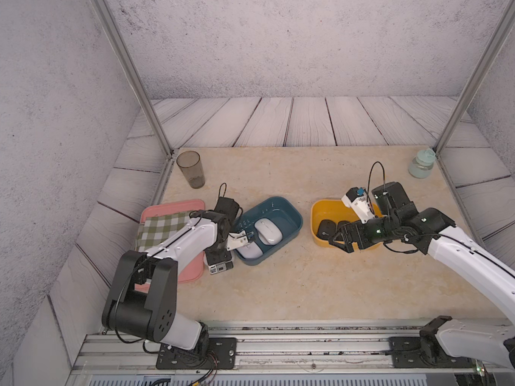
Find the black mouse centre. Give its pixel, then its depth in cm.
(326, 228), 96.0 cm
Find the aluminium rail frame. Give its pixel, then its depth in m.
(318, 354), 0.755 m
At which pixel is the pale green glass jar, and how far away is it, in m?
(419, 167), 1.091 m
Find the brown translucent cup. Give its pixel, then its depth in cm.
(188, 162), 102.5 cm
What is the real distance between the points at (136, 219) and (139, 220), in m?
0.016
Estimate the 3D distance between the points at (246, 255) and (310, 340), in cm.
30.3
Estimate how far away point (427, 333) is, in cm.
66.0
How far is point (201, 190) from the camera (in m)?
1.109
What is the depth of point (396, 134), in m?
1.223
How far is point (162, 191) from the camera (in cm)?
113.2
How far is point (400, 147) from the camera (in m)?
1.258
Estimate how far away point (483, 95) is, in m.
0.997
